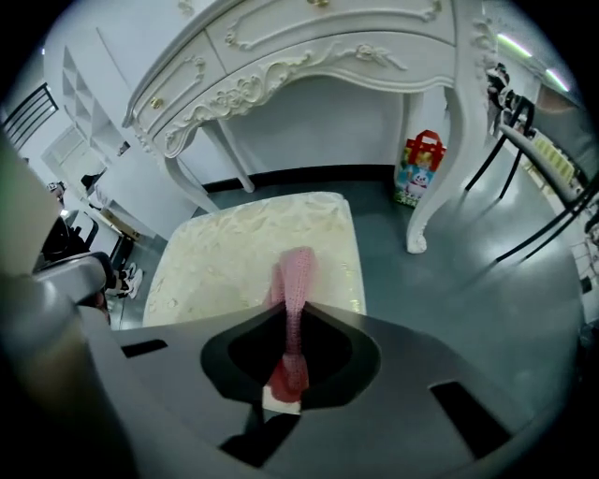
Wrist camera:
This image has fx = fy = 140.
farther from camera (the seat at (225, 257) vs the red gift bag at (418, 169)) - the red gift bag
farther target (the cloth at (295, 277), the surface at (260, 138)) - the surface at (260, 138)
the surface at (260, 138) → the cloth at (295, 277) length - 838 mm
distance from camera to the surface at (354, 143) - 593 mm
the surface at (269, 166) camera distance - 836 mm
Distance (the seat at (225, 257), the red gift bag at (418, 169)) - 670 mm
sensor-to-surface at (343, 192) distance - 744 mm
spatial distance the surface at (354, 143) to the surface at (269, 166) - 519 mm
